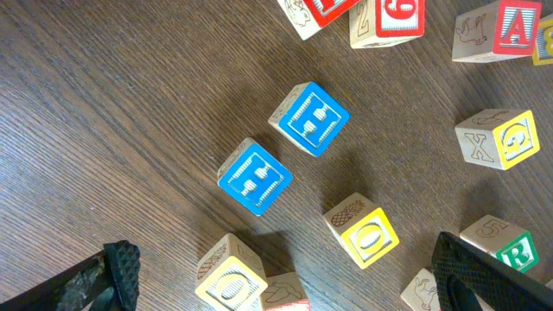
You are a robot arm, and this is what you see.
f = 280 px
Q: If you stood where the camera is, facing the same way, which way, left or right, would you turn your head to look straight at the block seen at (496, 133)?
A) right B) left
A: A) right
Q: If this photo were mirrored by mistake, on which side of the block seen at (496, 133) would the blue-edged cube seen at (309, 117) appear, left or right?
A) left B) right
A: B) right
